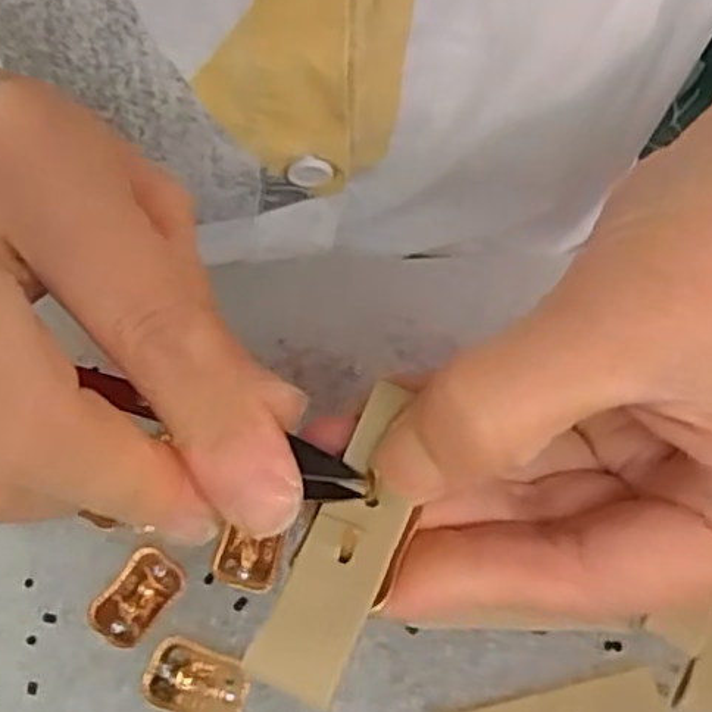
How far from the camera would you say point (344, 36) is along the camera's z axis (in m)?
0.211

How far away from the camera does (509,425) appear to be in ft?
0.465

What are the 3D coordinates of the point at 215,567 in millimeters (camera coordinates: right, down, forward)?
(-40, 60, 250)

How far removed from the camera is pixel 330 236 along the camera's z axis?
10.44 inches

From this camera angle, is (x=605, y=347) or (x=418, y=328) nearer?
(x=605, y=347)

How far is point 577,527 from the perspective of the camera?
0.155 m

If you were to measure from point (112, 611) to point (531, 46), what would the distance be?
18.8cm

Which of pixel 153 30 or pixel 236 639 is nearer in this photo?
pixel 153 30

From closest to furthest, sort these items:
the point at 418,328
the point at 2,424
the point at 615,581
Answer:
the point at 2,424, the point at 615,581, the point at 418,328

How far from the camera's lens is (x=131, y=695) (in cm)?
23.7

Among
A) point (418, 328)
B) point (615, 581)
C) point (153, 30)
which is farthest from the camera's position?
point (418, 328)

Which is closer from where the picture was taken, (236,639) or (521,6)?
(521,6)

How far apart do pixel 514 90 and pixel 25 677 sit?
20.6 cm

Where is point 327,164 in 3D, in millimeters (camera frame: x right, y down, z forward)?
(-8, -53, 239)

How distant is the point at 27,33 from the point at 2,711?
0.178 metres

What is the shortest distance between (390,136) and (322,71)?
0.029 meters

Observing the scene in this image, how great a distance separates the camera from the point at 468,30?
216 millimetres

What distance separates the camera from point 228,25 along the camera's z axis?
21.1 cm

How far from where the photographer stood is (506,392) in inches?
5.61

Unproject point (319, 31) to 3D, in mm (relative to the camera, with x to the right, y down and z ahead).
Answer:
(-9, -79, 210)

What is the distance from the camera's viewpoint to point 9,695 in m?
0.235

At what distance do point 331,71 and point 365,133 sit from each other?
2.3 cm
